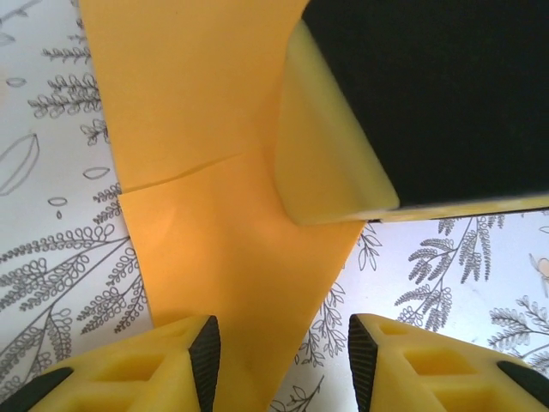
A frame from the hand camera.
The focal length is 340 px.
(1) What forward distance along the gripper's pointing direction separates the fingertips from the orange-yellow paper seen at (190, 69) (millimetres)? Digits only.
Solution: 60
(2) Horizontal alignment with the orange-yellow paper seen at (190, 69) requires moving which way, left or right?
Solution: left
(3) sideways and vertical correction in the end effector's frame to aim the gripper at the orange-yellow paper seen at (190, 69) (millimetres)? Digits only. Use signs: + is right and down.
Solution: -33, -64
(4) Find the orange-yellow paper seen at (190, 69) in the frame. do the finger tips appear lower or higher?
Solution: lower
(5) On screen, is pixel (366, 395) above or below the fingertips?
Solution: below
